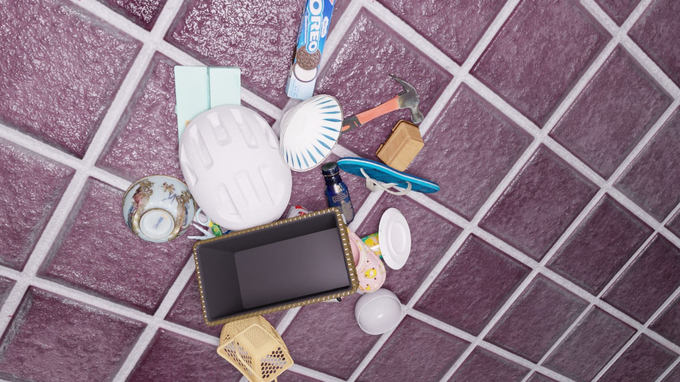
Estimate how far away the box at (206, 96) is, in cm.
104.3
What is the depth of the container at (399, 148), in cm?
115.6
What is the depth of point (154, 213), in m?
1.03
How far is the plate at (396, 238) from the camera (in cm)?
124.2
